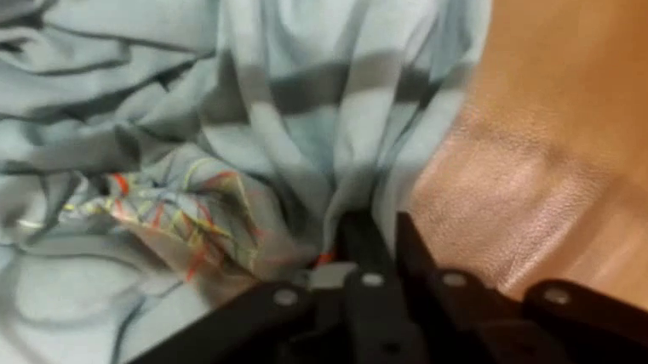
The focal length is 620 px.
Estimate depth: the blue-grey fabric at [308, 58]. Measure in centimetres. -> roughly 17.0 centimetres
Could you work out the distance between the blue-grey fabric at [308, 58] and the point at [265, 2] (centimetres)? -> roughly 1.9 centimetres
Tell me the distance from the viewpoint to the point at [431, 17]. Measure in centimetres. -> roughly 16.7 centimetres
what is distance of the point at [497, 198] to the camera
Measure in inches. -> roughly 10.8 inches
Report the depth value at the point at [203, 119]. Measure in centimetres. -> roughly 18.1 centimetres
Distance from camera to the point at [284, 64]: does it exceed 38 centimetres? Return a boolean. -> false
